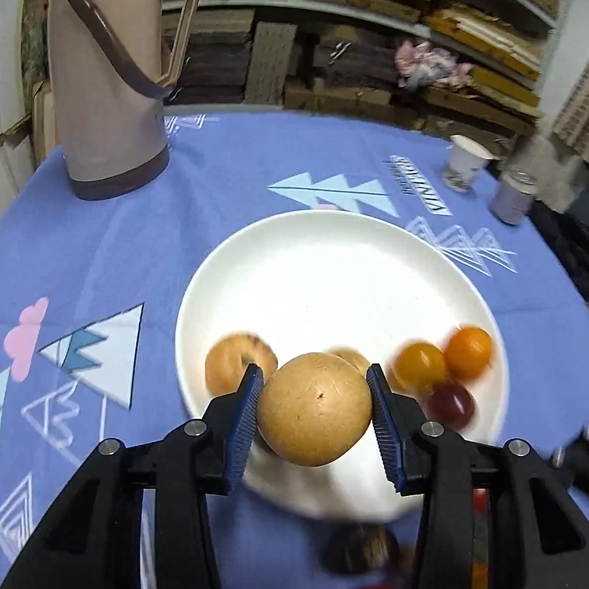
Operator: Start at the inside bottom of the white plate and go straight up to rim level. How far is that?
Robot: 3 centimetres
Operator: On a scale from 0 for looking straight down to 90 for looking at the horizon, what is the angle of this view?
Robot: 37 deg
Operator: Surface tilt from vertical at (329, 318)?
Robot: 88 deg
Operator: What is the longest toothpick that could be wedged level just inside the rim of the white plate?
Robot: 25 centimetres
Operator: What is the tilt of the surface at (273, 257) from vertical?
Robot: 61 deg
